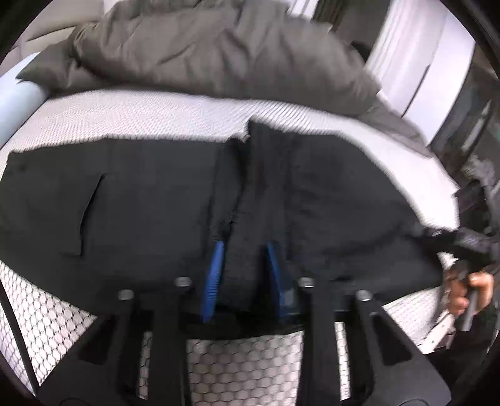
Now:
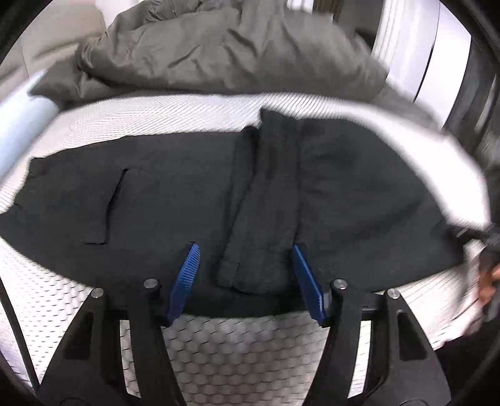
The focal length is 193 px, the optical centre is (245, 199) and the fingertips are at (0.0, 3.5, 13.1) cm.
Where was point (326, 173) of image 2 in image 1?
[314, 191]
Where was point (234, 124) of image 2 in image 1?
[219, 133]
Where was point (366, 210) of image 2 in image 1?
[350, 232]
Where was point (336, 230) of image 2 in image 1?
[322, 249]
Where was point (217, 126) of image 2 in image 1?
[201, 133]
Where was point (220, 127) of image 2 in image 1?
[204, 136]
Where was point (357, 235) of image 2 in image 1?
[343, 253]
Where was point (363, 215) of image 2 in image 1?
[348, 237]
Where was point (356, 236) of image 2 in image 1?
[340, 257]
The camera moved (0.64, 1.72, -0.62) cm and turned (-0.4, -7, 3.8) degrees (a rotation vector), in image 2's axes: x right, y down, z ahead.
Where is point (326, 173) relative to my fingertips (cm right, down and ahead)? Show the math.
In image 1: (314, 191)
Lens distortion: too large to triangulate
Depth ≈ 17.7 cm
Right of the camera ≈ 8.1 cm
Down from the camera ≈ -2.6 cm
From the fingertips = (right, down, depth) − fingertips = (8.1, -2.6, 17.7) − (0.0, 3.5, 13.1) = (8.1, -6.1, 4.6) cm
Between the fingers? no
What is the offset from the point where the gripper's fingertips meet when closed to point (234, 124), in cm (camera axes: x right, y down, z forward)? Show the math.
In image 1: (219, 133)
Lens distortion: small
Without the rotation = (219, 133) rotated by (0.4, 7, -3.8) degrees = (238, 133)
Shift in y = 133 − 124 = 9 px, too small to triangulate
Depth ≈ 33.5 cm
Right of the camera ≈ -2.0 cm
Down from the camera ≈ -13.7 cm
From the fingertips = (right, down, depth) − fingertips = (-2.0, -13.7, 33.5) − (0.0, 3.5, 13.1) = (-2.0, -17.2, 20.4) cm
Between the fingers? no
